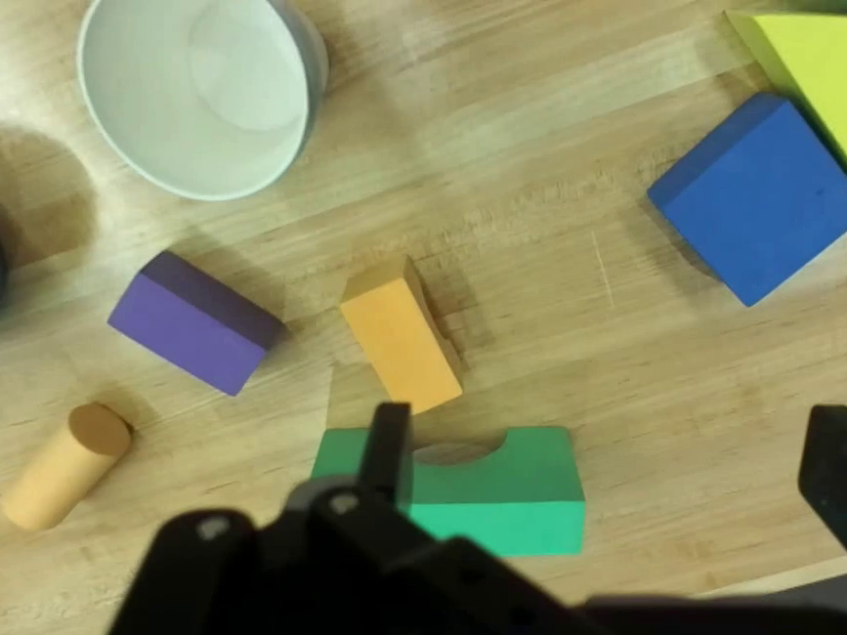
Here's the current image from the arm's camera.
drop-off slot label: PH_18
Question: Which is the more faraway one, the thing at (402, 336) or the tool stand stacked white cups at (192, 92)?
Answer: The thing at (402, 336).

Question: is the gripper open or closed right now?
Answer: It looks open, with the fingers spread wide apart.

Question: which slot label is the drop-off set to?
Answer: The drop-off slot is PH_18.

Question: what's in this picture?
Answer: A wrist-camera view of a wooden tabletop with a whitish cup and several coloured blocks on it, with black gripper parts along the bottom and right.

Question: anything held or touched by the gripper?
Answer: It doesn't appear to be holding anything, though one finger overlaps the green block in view so contact there can't be ruled out.

